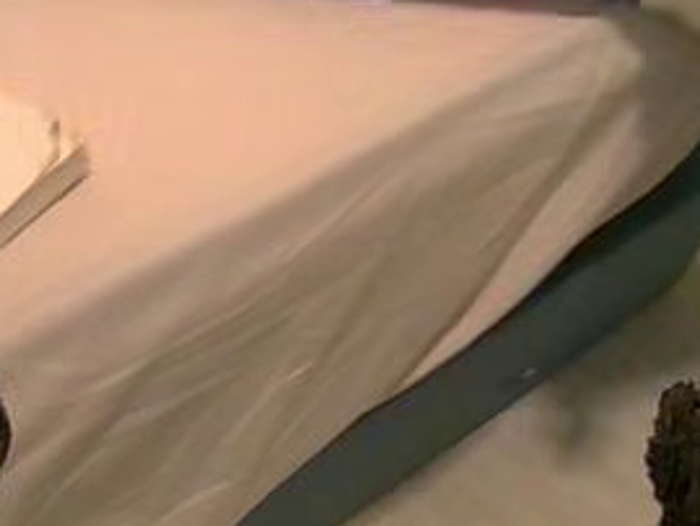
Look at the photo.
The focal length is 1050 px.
[request] Compute the depth of point 11,148 in camera coordinates. No need to be exact. Answer in a sentence.
[reply] Point 11,148 sits 48 cm from the camera.
[request] Compute the depth of point 68,402 in camera coordinates. No need to be exact. Answer in a sentence.
[reply] Point 68,402 sits 48 cm from the camera.
[request] Compute the depth of point 364,19 in camera coordinates. No need to be exact. Answer in a sentence.
[reply] Point 364,19 sits 59 cm from the camera.
[request] Compute the depth of point 187,177 in camera coordinates. No need to be exact. Answer in a sentence.
[reply] Point 187,177 sits 51 cm from the camera.
